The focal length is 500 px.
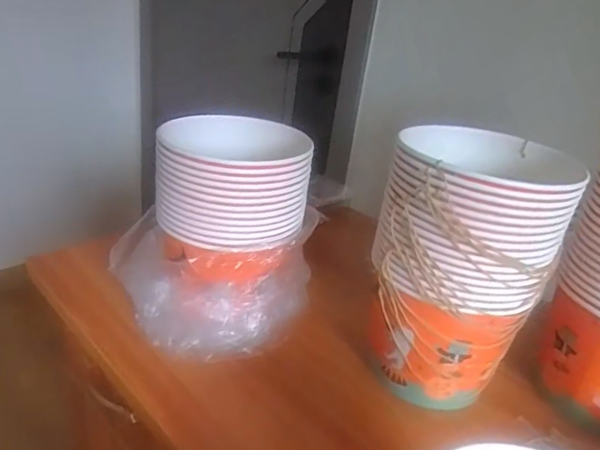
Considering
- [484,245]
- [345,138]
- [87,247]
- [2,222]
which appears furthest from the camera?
[2,222]

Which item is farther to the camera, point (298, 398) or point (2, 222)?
point (2, 222)

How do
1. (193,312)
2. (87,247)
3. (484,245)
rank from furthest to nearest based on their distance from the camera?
(87,247), (193,312), (484,245)

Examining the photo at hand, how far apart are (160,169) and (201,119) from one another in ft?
0.353

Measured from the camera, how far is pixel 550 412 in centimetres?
53.9

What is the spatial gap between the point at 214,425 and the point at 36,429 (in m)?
1.527

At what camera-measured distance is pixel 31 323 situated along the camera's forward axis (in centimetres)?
172.6

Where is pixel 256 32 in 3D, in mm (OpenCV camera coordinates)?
(-127, -564, 1449)

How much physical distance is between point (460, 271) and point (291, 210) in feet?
0.622

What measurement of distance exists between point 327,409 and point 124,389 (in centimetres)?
20.5

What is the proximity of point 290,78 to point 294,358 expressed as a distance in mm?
874

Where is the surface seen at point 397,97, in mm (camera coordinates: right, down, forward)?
(213, -282, 1102)

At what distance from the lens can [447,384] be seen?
49.8cm

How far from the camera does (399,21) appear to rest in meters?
0.994

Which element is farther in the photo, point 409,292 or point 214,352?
point 214,352

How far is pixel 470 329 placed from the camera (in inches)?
18.19

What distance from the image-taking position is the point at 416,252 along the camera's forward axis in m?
0.443

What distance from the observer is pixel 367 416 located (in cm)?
49.3

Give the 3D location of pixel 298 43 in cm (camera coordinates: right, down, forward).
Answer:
(-0.5, -42.4, 115.5)

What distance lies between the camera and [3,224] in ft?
6.350

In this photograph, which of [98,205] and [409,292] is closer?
[409,292]

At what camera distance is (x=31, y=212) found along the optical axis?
1953 mm

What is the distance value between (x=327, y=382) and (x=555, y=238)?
261 mm
